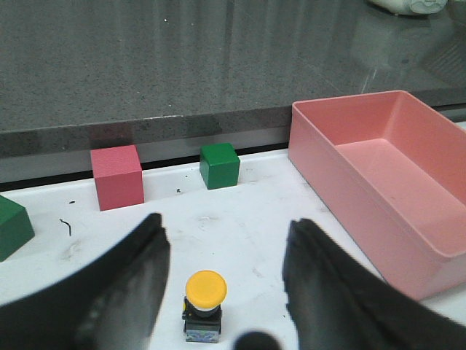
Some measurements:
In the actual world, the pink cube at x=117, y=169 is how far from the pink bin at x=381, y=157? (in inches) 18.1 inches
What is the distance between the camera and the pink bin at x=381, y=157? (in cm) 65.4 centimeters
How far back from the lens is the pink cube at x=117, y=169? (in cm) 46.7 centimeters
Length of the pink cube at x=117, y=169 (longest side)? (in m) 0.084 meters
